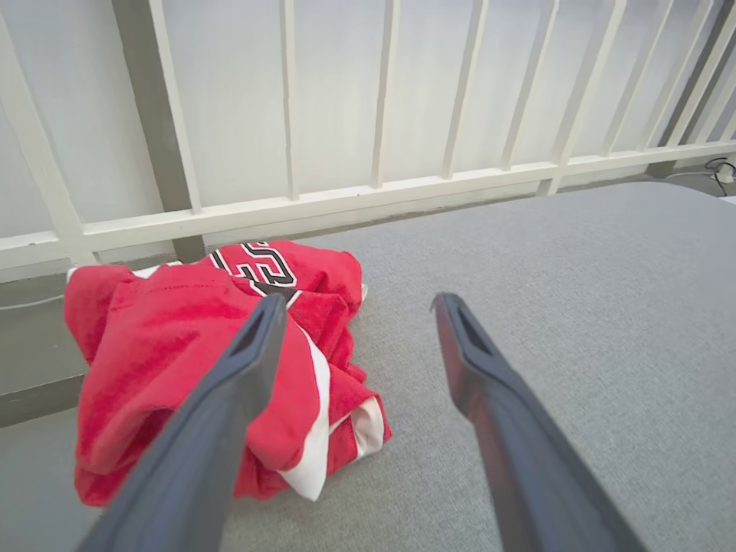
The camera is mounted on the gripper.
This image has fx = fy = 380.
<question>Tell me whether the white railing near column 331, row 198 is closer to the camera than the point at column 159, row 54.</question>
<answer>No</answer>
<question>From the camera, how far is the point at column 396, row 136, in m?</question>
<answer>The depth is 0.876 meters.</answer>
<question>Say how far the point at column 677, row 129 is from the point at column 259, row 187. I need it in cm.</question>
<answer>Roughly 143.7 centimeters in a straight line.</answer>
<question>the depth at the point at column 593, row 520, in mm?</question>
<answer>Close to 55 millimeters.</answer>
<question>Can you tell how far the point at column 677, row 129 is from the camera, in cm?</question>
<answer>Approximately 131.0 centimeters.</answer>
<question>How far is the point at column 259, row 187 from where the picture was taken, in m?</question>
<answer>It's 0.751 meters away.</answer>
